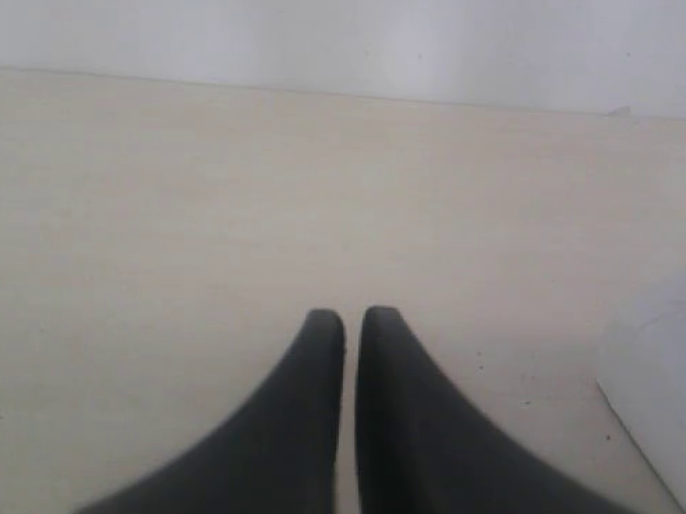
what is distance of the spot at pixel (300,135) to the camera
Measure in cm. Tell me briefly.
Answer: The spot at pixel (300,135) lies at roughly 55.3 centimetres from the camera.
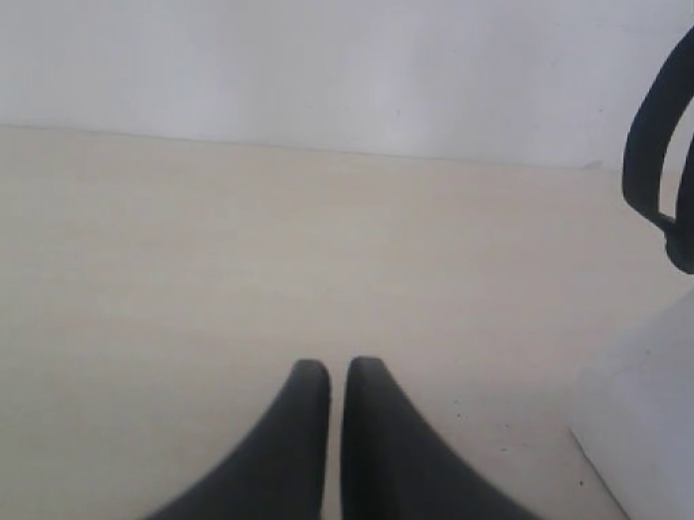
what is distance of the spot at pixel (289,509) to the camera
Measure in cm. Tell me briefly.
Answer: The spot at pixel (289,509) lies at roughly 6.8 centimetres from the camera.
